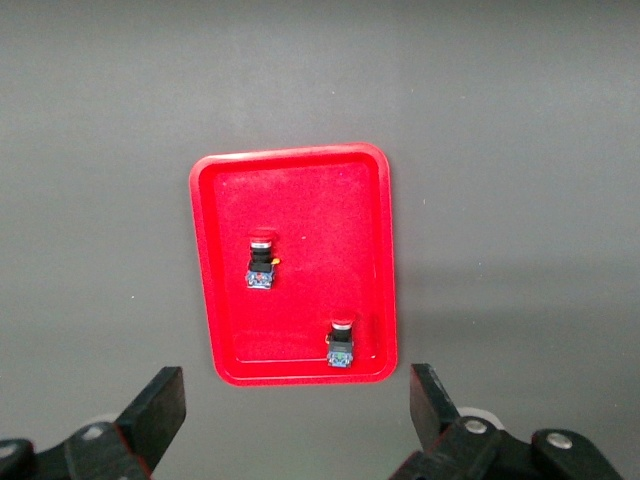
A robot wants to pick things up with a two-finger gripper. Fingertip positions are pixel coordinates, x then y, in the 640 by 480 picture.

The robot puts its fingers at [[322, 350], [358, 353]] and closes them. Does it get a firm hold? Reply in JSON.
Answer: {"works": true}

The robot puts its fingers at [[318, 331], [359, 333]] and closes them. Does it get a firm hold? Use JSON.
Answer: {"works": true}

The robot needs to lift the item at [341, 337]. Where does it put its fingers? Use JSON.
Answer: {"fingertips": [[319, 337], [358, 338]]}

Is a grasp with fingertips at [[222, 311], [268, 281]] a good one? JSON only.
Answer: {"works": false, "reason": "finger_hits_object"}

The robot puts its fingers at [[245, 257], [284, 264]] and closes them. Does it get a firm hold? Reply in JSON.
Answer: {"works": true}

